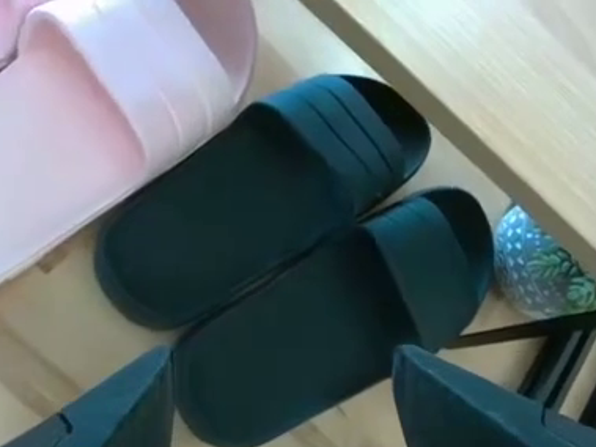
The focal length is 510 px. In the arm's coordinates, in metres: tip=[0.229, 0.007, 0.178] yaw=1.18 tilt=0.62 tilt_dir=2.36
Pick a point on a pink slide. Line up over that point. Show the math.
Pink slide: at (120, 87)
Spot straight below the gripper: (179, 383)
Error right in the image ≈ -0.041 m
Error up in the image ≈ 0.136 m
Image right, in the arm's axes = (cos(yaw), sin(yaw)) = (cos(1.18), sin(1.18)) = (0.381, 0.925)
Image up, in the arm's axes = (-sin(yaw), cos(yaw)) = (-0.925, 0.381)
Move = error right × image right + error up × image up = -0.041 × (0.381, 0.925) + 0.136 × (-0.925, 0.381) = (-0.141, 0.014) m
Target = tip + move = (0.229, 0.007) + (-0.141, 0.014) = (0.088, 0.021) m
Length of the move = √((-0.141)² + 0.014²) = 0.142 m
Lined up before the move (within 0.02 m)? 0.142 ≥ 0.02, so no
